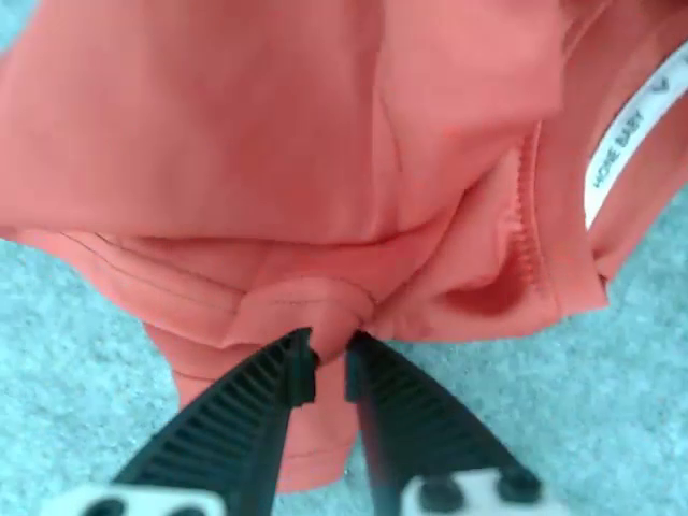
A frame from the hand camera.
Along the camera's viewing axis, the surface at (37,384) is 19.7 centimeters out.
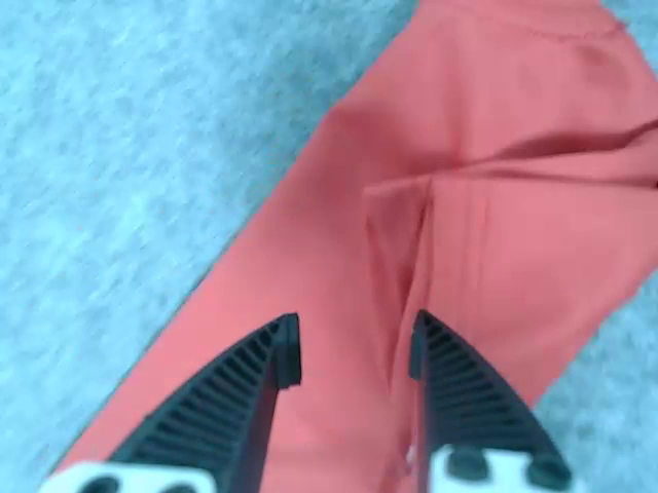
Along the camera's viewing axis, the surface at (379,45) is 19.1 centimeters out.
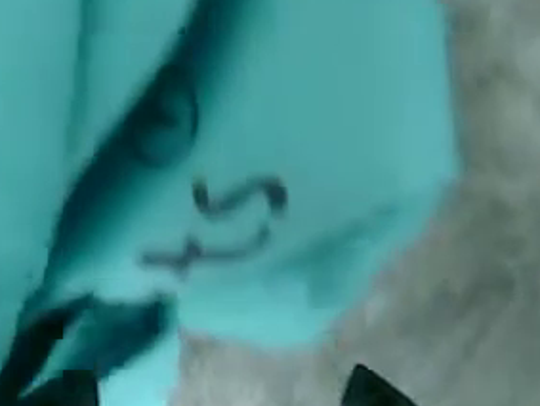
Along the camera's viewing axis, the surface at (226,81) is 10.8 centimeters out.
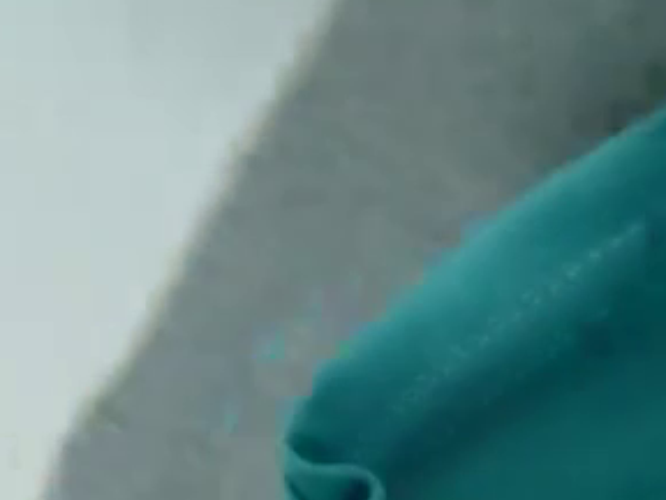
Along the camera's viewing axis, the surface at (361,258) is 30.2 centimeters out.
